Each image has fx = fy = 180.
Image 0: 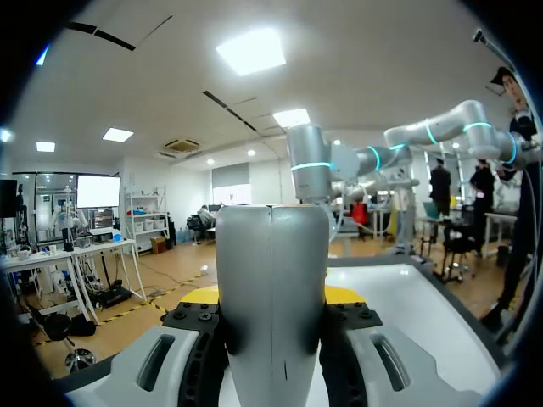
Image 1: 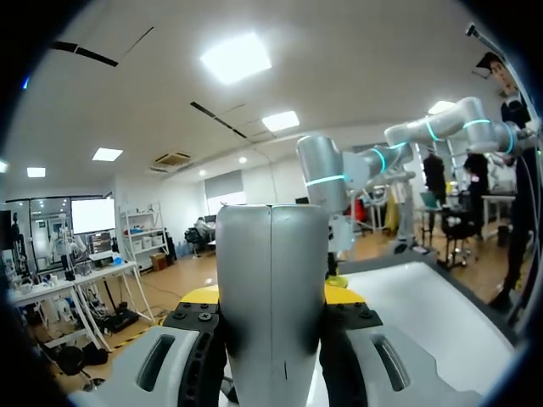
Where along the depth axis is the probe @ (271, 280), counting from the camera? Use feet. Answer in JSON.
{"value_ft": 0.2}

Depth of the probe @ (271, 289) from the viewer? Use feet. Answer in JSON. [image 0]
{"value_ft": 0.2}

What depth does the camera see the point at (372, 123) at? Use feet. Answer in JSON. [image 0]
{"value_ft": 10.2}

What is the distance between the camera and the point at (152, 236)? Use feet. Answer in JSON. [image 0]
{"value_ft": 13.0}

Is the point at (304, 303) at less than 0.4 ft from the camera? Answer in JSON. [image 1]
{"value": true}

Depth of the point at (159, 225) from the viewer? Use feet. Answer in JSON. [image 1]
{"value_ft": 14.3}

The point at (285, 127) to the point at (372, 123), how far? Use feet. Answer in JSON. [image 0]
{"value_ft": 6.2}

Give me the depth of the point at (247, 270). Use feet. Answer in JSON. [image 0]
{"value_ft": 0.2}

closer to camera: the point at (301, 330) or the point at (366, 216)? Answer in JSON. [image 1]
{"value": "point at (301, 330)"}

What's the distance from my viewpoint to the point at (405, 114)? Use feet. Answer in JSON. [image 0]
{"value_ft": 8.0}

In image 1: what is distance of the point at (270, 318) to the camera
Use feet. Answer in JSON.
{"value_ft": 0.2}

